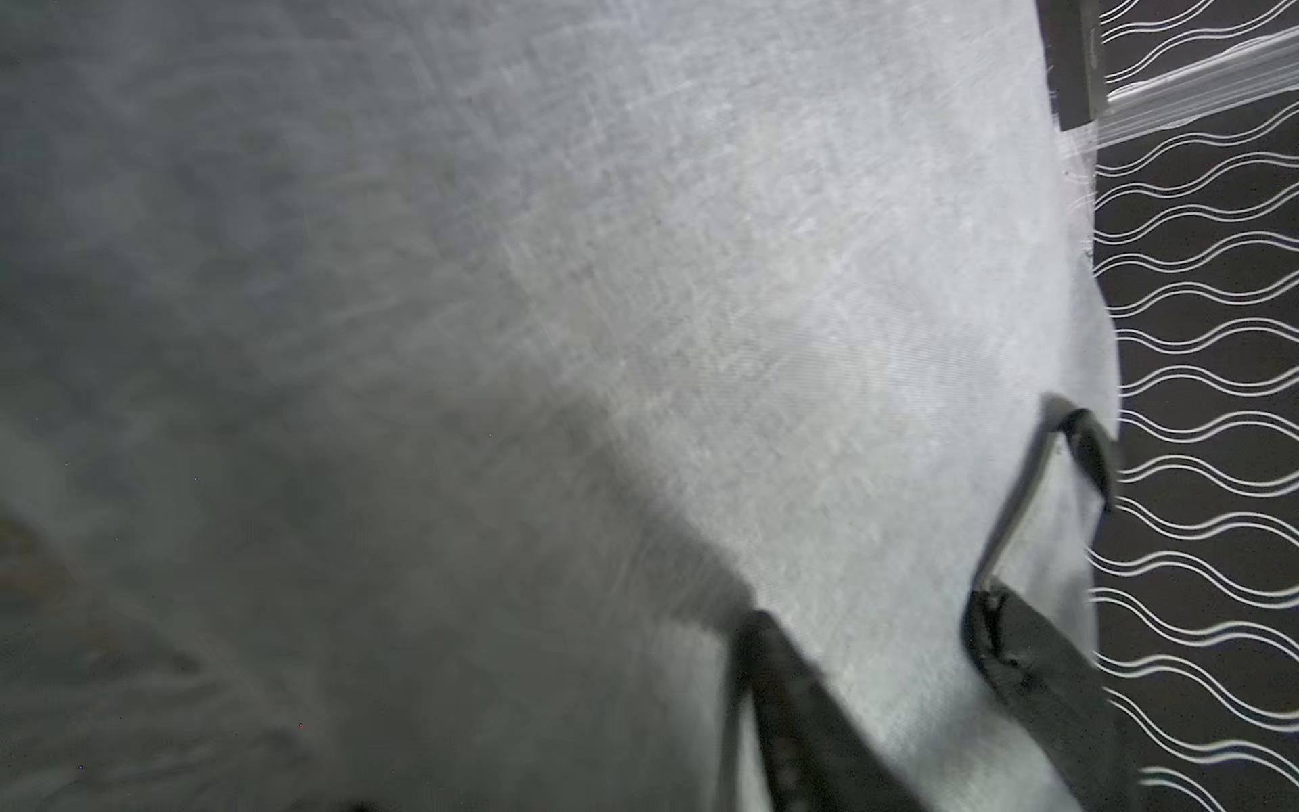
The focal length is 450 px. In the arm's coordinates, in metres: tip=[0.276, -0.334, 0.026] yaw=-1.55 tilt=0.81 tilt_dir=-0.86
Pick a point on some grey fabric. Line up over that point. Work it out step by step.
Grey fabric: pixel (633, 281)
Where the gripper would land: (643, 649)
Gap right in the picture ≈ -0.013 m
Gap up in the picture ≈ 0.068 m
Picture right, in the arm's axes = (cos(yaw), sin(yaw)) = (cos(-1.55), sin(-1.55)) = (0.021, -1.000)
Picture up, in the arm's axes = (-sin(yaw), cos(yaw)) = (1.000, 0.021)
Move = gap right * picture right + gap up * picture up = -0.013 * (0.021, -1.000) + 0.068 * (1.000, 0.021) = (0.068, 0.014) m
Goal = tip + move = (0.276, -0.334) + (0.068, 0.014) = (0.344, -0.320) m
Length of the move = sqrt(0.068^2 + 0.014^2) = 0.069 m
Lined up before moving (within 0.02 m)? 0.069 >= 0.02, so no
